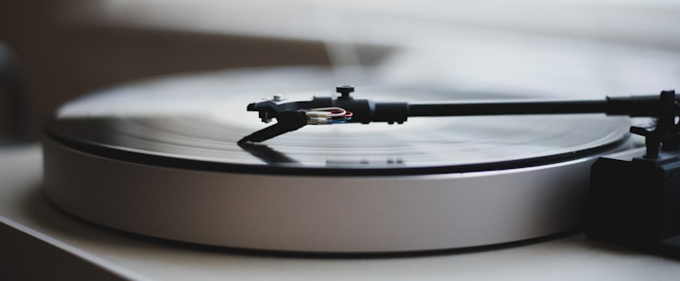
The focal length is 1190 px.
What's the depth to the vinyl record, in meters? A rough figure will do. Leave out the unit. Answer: 0.62
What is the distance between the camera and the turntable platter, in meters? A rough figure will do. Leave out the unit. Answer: 0.55
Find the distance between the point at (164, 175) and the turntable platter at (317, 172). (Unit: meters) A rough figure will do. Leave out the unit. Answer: 0.08
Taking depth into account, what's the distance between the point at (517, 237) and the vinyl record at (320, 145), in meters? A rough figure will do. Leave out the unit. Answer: 0.11
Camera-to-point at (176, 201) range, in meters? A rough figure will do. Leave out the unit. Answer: 0.57
